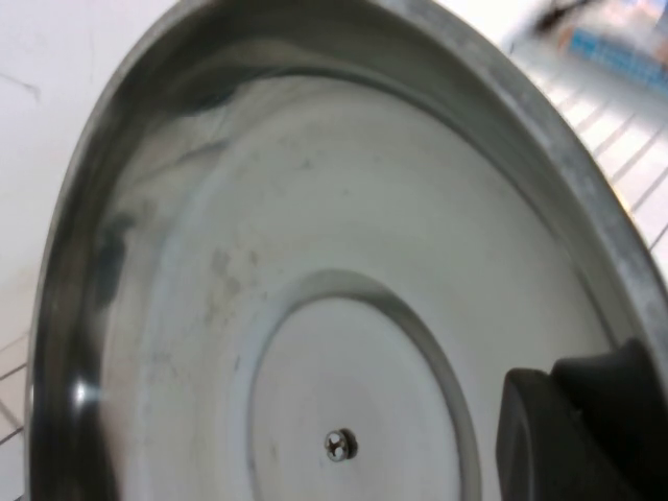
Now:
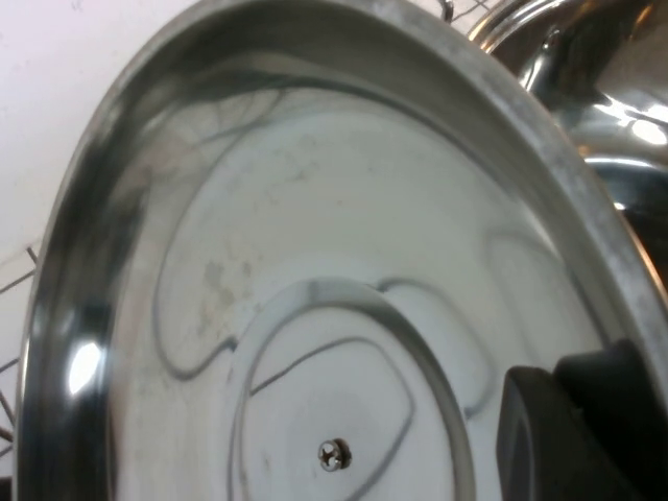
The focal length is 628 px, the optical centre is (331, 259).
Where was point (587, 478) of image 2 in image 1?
on the gripper
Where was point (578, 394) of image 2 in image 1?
on the gripper
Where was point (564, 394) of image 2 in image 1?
on the gripper
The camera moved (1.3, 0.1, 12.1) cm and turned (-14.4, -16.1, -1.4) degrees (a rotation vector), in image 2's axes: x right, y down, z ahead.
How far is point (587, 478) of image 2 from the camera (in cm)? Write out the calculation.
Match in image 1: it moves with the camera, so can't triangulate
Depth ≈ 7.6 cm
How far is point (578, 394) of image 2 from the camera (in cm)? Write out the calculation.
Match in image 1: it moves with the camera, so can't triangulate
Depth ≈ 10.7 cm
